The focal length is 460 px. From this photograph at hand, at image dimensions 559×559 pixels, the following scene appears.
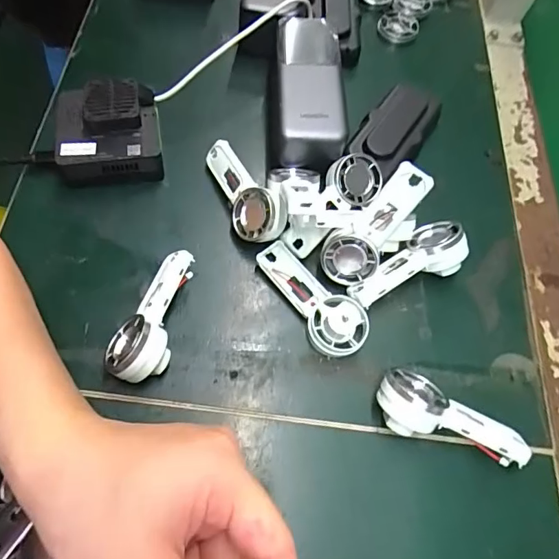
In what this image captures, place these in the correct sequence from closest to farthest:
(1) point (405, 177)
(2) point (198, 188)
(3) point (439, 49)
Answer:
(1) point (405, 177), (2) point (198, 188), (3) point (439, 49)

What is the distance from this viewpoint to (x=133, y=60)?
499mm

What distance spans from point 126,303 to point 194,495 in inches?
6.71

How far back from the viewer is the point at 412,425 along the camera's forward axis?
293 millimetres

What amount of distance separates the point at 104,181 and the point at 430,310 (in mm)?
266

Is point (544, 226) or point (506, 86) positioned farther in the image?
point (506, 86)

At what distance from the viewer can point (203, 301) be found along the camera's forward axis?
33.8 cm

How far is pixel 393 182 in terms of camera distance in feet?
0.99

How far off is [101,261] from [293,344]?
6.08 inches

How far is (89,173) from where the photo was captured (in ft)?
1.12

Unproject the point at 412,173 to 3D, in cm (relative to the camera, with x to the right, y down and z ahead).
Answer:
(8.5, -6.8, 29.7)

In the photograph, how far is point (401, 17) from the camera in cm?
45.8

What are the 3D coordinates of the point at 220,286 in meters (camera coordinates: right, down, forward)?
(-0.045, 0.005, 0.343)

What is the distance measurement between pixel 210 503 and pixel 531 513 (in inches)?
8.61

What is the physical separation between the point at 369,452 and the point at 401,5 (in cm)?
43.2

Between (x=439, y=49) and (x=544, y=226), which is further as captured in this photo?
(x=439, y=49)

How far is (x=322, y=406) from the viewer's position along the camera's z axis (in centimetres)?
31.5

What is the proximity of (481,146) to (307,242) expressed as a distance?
193 mm

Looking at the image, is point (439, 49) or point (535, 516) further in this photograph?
point (439, 49)

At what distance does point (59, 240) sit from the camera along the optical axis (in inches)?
13.21

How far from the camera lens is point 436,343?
13.46 inches

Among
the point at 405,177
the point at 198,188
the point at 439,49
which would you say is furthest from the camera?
the point at 439,49

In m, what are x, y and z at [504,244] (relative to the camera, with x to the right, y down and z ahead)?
(0.176, -0.029, 0.375)
